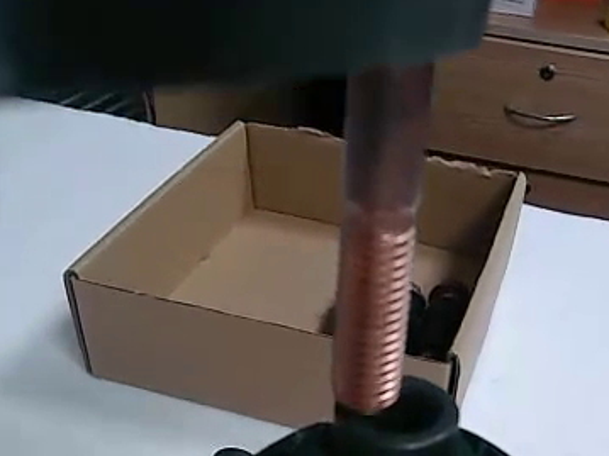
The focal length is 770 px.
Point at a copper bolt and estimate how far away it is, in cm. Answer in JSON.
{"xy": [387, 122], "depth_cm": 9.6}
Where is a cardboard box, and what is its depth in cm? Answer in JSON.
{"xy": [240, 287], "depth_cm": 35.5}
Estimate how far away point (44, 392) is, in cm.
29.8
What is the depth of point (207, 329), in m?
0.27
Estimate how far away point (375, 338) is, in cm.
11.3
